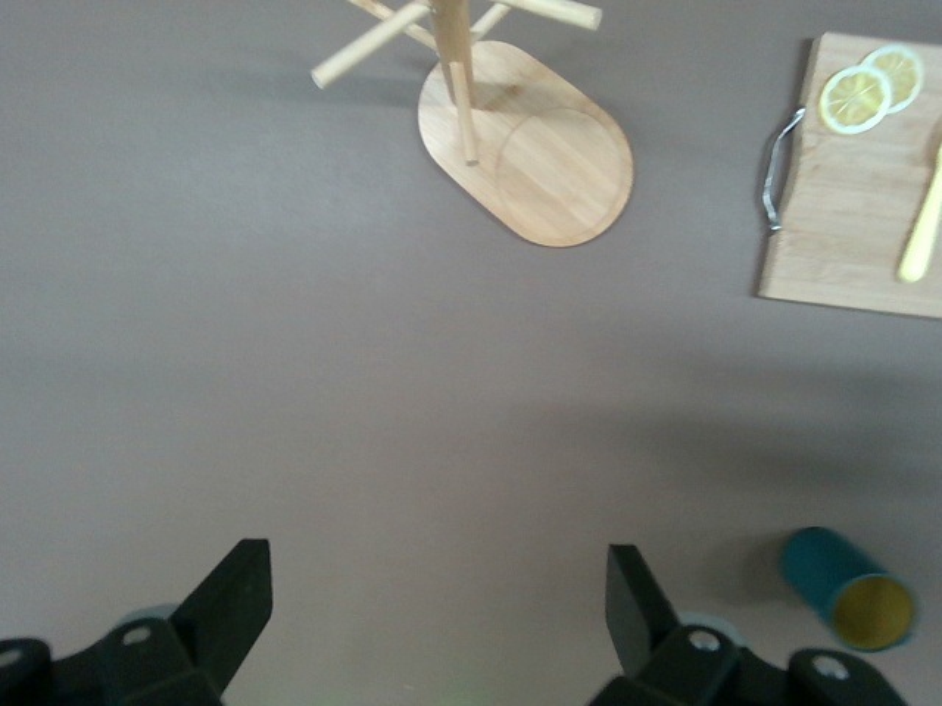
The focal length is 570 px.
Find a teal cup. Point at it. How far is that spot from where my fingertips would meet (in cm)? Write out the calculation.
Where the fingertips would meet: pixel (439, 574), depth ≈ 16.4 cm
Teal cup: pixel (861, 602), depth ≈ 56.8 cm
Forward = object depth − fingertip depth = 56.8 − 16.4 = 40.4 cm
Right of the fingertips ≈ 39.8 cm
Down from the fingertips ≈ 18.2 cm
Total distance = √(forward² + right² + down²) = √(40.4² + 39.8² + 18.2²) = 59.6 cm
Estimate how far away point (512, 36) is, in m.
0.527
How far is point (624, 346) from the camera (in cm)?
57.9
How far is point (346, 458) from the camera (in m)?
0.604
